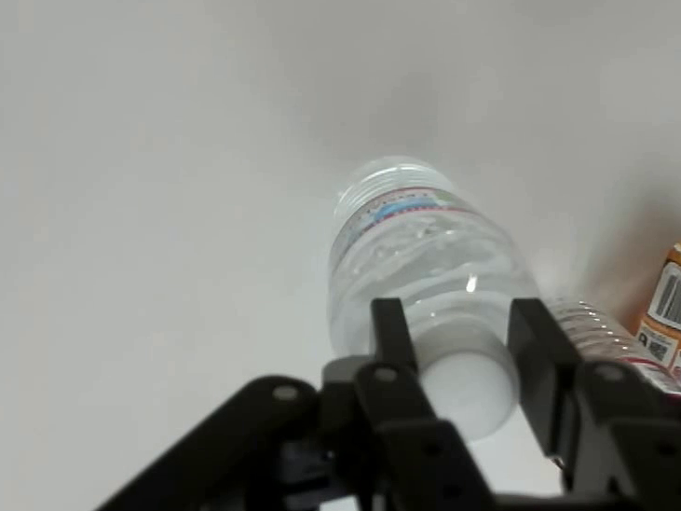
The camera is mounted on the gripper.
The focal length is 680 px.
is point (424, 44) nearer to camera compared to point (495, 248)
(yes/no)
No
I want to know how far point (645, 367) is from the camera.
0.334 metres
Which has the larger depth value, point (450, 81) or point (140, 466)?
Point (140, 466)
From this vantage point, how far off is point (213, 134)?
0.374 metres
